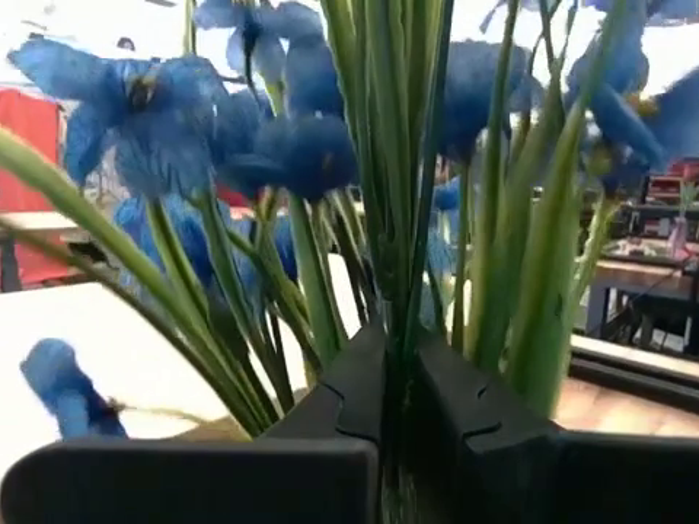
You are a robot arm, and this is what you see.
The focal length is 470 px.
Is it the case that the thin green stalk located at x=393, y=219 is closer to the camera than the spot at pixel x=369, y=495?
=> Nope.
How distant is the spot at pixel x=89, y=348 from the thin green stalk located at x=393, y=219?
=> 696 millimetres.
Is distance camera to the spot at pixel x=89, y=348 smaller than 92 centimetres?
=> Yep.
